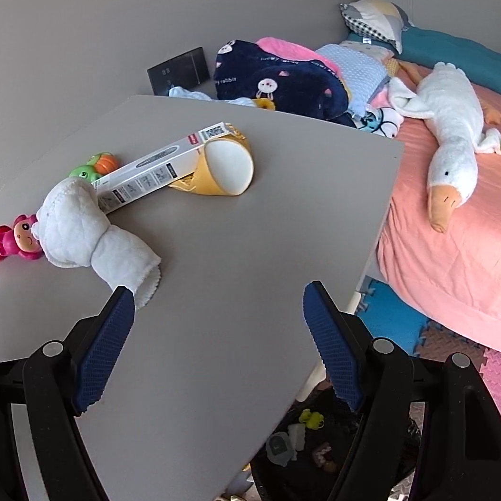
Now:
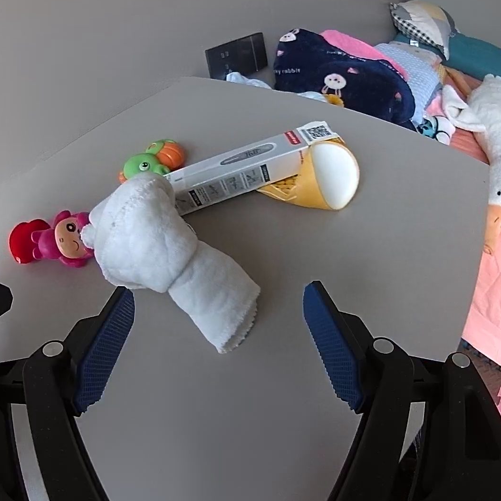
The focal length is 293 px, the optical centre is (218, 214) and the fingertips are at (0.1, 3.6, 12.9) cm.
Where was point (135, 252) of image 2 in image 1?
[62, 233]
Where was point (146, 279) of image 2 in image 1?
[72, 254]
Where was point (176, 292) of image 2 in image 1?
[95, 264]
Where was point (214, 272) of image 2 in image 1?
[120, 245]
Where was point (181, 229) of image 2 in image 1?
[95, 215]
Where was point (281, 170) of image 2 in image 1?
[185, 167]
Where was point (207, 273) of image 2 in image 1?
[115, 247]
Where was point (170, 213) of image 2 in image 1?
[87, 204]
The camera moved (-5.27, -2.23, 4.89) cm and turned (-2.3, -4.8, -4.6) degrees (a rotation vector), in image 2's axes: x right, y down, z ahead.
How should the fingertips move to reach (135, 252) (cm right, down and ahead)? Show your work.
In image 1: (62, 233)
Lens distortion: too large to triangulate
Depth by eye ≈ 14.8 cm
Right of the camera = (x − centre x) × depth / focal length = (135 − 218) × 14.8 / 293 = -4.2 cm
Down from the camera = (y − centre y) × depth / focal length = (252 − 214) × 14.8 / 293 = 1.9 cm
Offset = (right, down, depth) − fingertips = (-4.2, 1.9, 14.8) − (0.1, 3.6, 12.9) = (-4.3, -1.7, 1.9) cm
Between the fingers? no
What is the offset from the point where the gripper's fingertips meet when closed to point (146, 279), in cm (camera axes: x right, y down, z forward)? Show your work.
In image 1: (72, 254)
Lens distortion: large, but it has little effect on this depth
Without the rotation = (72, 254) rotated by (2.3, 4.8, 4.6) degrees = (100, 230)
Disparity in y = 230 − 279 = -49 px
Pixels from centre = 230 − 214 = 16 px
Depth = (focal length × move down − pixels from centre × move ahead) / disparity = (293 × (-2.23) − 16 × 4.89) / (-49) = (-653.39 − 78.24) / (-49) = -731.63 / (-49) = 14.9 cm
Right of the camera ≈ -3.8 cm
Down from the camera ≈ 3.4 cm
Offset = (right, down, depth) − fingertips = (-3.8, 3.4, 14.9) − (0.1, 3.6, 12.9) = (-3.9, -0.2, 2.0) cm
Between the fingers? no
